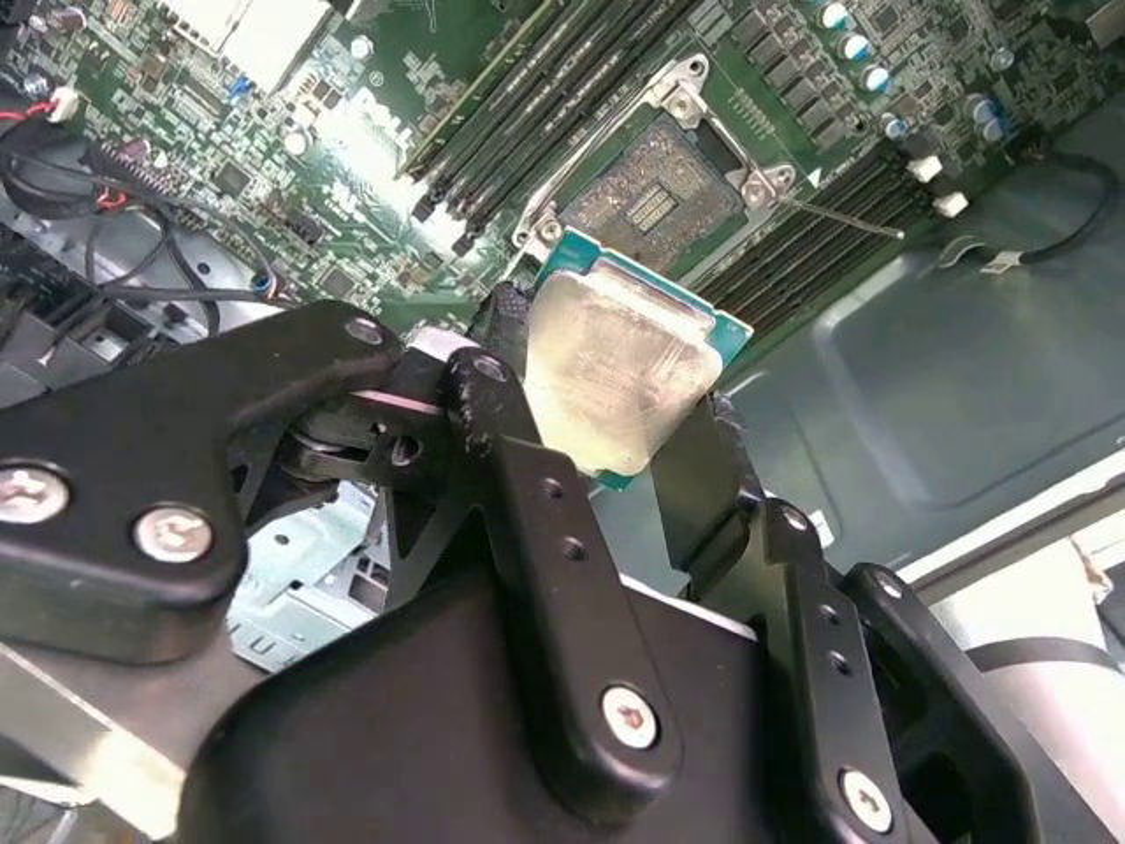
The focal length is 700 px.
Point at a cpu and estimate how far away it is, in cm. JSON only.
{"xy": [616, 380], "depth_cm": 14.7}
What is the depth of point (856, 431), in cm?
25.9
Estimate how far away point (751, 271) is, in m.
0.302
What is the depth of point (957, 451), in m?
0.223
